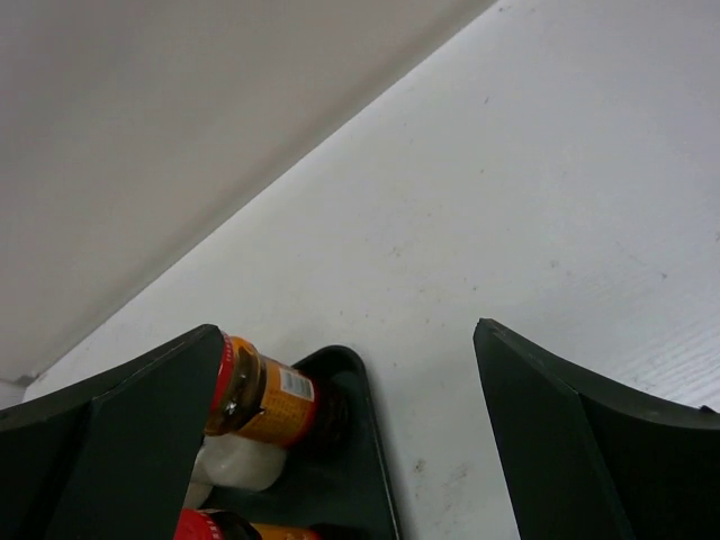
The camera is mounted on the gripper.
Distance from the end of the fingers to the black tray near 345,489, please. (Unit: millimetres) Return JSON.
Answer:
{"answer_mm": 230}
